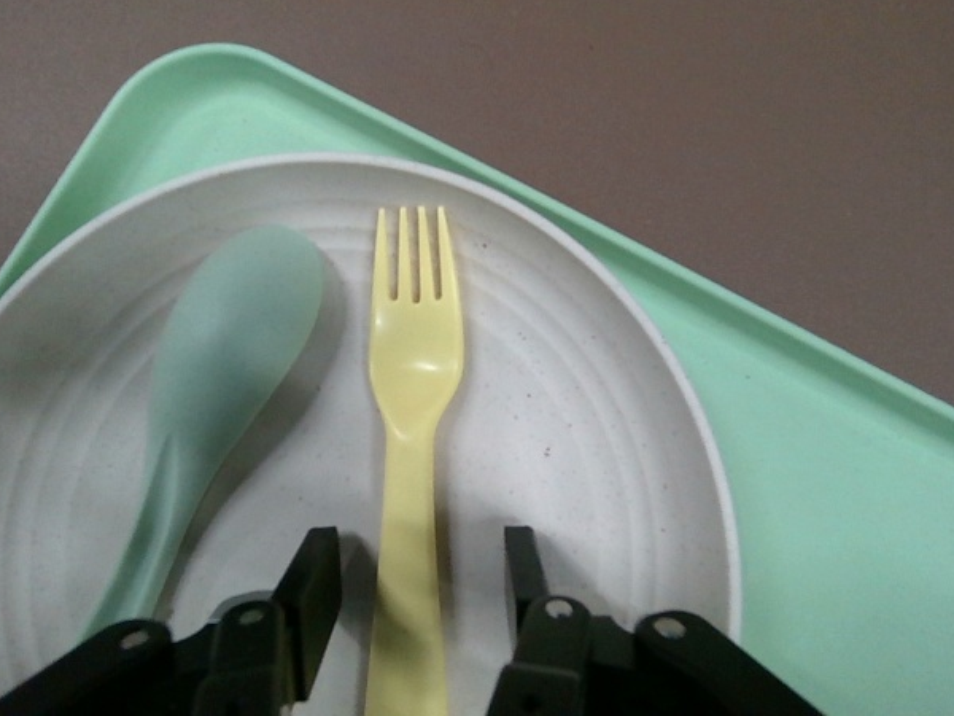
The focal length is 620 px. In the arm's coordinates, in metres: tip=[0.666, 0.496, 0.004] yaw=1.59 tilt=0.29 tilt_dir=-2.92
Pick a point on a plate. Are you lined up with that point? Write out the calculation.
Plate: pixel (576, 436)
Where the gripper would land: (421, 560)
Error right in the picture ≈ 0.041 m
Error up in the picture ≈ 0.031 m
Picture right, in the arm's axes = (cos(yaw), sin(yaw)) = (cos(1.59), sin(1.59)) = (-0.019, 1.000)
Picture up, in the arm's axes = (-sin(yaw), cos(yaw)) = (-1.000, -0.019)
Move = error right · picture right + error up · picture up = 0.041 · (-0.019, 1.000) + 0.031 · (-1.000, -0.019) = (-0.032, 0.040) m
Goal = tip + move = (0.666, 0.496) + (-0.032, 0.040) = (0.634, 0.536) m
Length of the move = √((-0.032)² + 0.040²) = 0.051 m
Lined up (within 0.02 m)? 0.051 ≥ 0.02, so no
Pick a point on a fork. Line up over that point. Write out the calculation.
Fork: pixel (417, 338)
Where the gripper would land: (421, 560)
Error right in the picture ≈ 0.001 m
Error up in the picture ≈ 0.056 m
Picture right, in the arm's axes = (cos(yaw), sin(yaw)) = (cos(1.59), sin(1.59)) = (-0.019, 1.000)
Picture up, in the arm's axes = (-sin(yaw), cos(yaw)) = (-1.000, -0.019)
Move = error right · picture right + error up · picture up = 0.001 · (-0.019, 1.000) + 0.056 · (-1.000, -0.019) = (-0.056, 0.000) m
Goal = tip + move = (0.666, 0.496) + (-0.056, 0.000) = (0.610, 0.496) m
Length of the move = √((-0.056)² + 0.000²) = 0.056 m
Lined up before moving (within 0.02 m)? 0.056 ≥ 0.02, so no
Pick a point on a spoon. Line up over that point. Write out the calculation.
Spoon: pixel (240, 325)
Where the gripper would land: (421, 560)
Error right in the picture ≈ -0.038 m
Error up in the picture ≈ 0.058 m
Picture right, in the arm's axes = (cos(yaw), sin(yaw)) = (cos(1.59), sin(1.59)) = (-0.019, 1.000)
Picture up, in the arm's axes = (-sin(yaw), cos(yaw)) = (-1.000, -0.019)
Move = error right · picture right + error up · picture up = -0.038 · (-0.019, 1.000) + 0.058 · (-1.000, -0.019) = (-0.057, -0.039) m
Goal = tip + move = (0.666, 0.496) + (-0.057, -0.039) = (0.609, 0.457) m
Length of the move = √((-0.057)² + (-0.039)²) = 0.069 m
Lined up before moving (within 0.02 m)? 0.069 ≥ 0.02, so no
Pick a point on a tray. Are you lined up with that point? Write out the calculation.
Tray: pixel (845, 462)
Where the gripper would land: (421, 560)
Error right in the picture ≈ 0.112 m
Error up in the picture ≈ 0.024 m
Picture right, in the arm's axes = (cos(yaw), sin(yaw)) = (cos(1.59), sin(1.59)) = (-0.019, 1.000)
Picture up, in the arm's axes = (-sin(yaw), cos(yaw)) = (-1.000, -0.019)
Move = error right · picture right + error up · picture up = 0.112 · (-0.019, 1.000) + 0.024 · (-1.000, -0.019) = (-0.026, 0.112) m
Goal = tip + move = (0.666, 0.496) + (-0.026, 0.112) = (0.640, 0.608) m
Length of the move = √((-0.026)² + 0.112²) = 0.115 m
Lined up (within 0.02 m)? 0.115 ≥ 0.02, so no
